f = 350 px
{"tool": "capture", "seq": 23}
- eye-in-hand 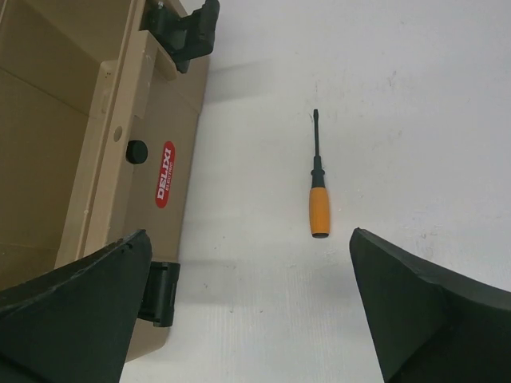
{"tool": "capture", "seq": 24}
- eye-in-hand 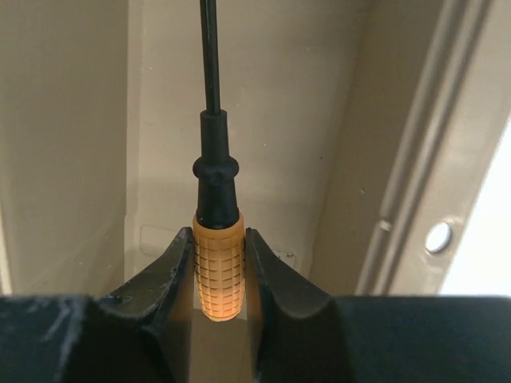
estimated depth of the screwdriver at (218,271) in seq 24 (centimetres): 13.6
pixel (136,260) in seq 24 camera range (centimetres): 36.6
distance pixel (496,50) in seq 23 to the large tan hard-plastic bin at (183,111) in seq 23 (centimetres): 36.6
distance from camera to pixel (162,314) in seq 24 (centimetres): 6.5
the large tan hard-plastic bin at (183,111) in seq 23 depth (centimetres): 43.1
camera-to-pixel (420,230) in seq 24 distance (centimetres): 14.5
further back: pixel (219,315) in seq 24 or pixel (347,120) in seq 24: pixel (347,120) in seq 24
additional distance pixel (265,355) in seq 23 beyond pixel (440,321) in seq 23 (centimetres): 29.6
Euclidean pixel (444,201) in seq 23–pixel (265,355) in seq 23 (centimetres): 25.4
